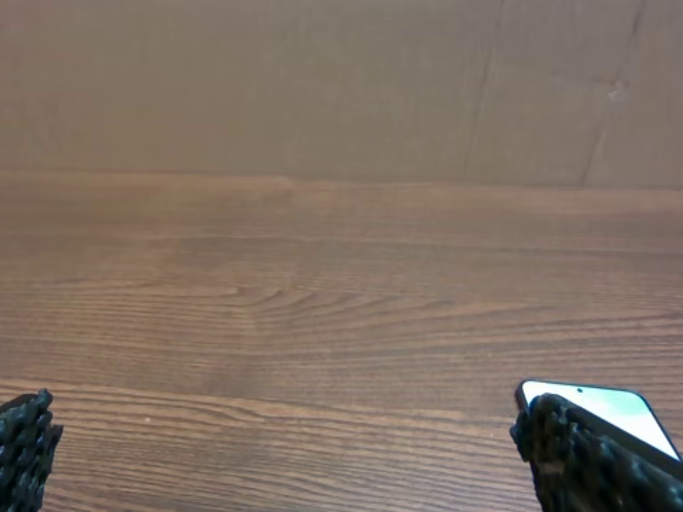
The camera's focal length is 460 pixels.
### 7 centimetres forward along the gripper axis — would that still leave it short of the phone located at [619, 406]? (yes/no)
yes

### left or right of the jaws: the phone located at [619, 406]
Should be right.

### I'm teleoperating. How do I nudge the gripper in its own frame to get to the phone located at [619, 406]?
Shift 21.6 centimetres right, 13.7 centimetres down and 14.5 centimetres forward.

